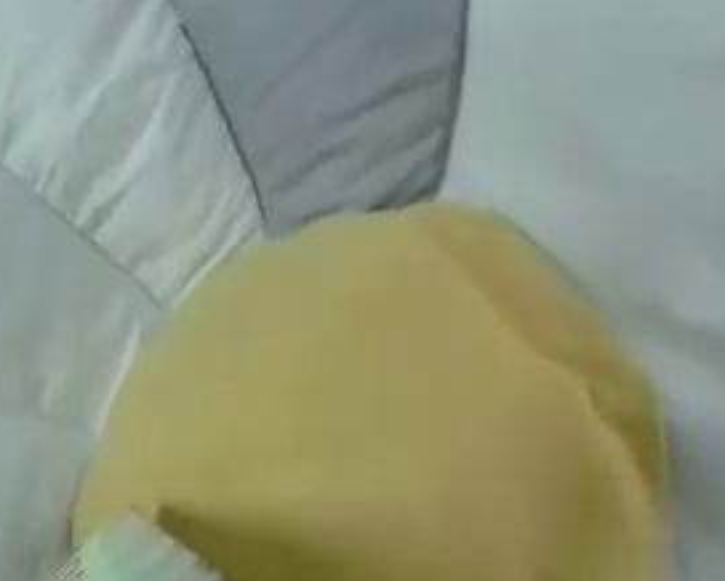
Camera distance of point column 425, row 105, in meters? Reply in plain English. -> Along the camera's viewing axis, point column 425, row 105 is 0.281 meters out.
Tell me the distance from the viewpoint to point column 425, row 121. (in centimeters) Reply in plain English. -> In this image, the depth of point column 425, row 121 is roughly 28.4 centimeters.
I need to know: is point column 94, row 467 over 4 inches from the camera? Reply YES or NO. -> YES
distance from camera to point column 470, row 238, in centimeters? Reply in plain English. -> Point column 470, row 238 appears at a camera distance of 23.7 centimeters.
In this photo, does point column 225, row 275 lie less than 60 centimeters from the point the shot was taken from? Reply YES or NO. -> YES
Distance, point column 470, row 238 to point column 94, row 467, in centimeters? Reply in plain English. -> Point column 470, row 238 and point column 94, row 467 are 29.2 centimeters apart.
